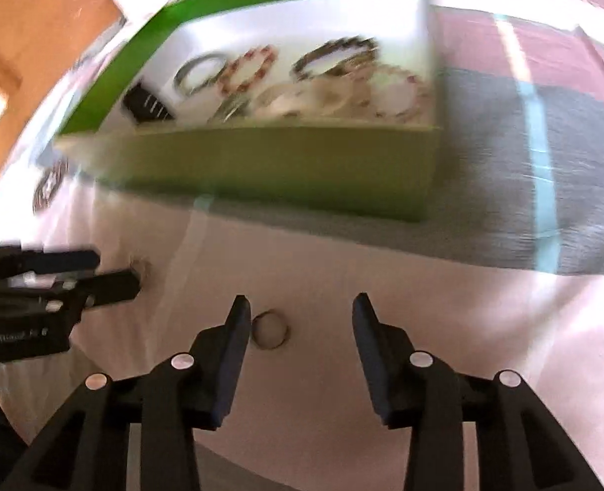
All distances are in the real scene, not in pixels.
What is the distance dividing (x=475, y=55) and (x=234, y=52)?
0.238m

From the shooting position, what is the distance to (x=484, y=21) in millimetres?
205

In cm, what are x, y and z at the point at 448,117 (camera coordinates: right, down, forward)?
(9.8, -8.4, 17.5)

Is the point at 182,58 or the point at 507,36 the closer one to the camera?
the point at 507,36

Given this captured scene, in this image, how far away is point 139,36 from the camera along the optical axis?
0.757 feet

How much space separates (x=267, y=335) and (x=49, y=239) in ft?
0.921

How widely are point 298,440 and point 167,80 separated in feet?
1.171

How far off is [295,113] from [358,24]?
0.164 m

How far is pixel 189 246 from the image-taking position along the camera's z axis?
0.628 ft

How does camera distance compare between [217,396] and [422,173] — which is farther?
[422,173]

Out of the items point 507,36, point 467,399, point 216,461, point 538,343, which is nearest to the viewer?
point 467,399

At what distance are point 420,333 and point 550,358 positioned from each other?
7.5cm

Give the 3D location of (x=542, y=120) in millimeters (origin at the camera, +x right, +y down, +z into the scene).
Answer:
(170, -84, 153)

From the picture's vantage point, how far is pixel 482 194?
151 millimetres

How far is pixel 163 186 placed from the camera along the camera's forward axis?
0.688 ft

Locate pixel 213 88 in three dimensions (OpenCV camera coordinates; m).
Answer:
(-0.084, -0.146, 0.254)

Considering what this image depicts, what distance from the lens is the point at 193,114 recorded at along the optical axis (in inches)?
9.68

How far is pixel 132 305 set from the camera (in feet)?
0.616

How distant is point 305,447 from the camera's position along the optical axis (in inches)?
5.06

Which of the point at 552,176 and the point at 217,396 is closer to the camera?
the point at 217,396

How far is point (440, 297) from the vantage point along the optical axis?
0.139m

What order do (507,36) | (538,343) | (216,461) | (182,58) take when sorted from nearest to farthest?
(538,343), (216,461), (507,36), (182,58)

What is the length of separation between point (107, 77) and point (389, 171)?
0.273m
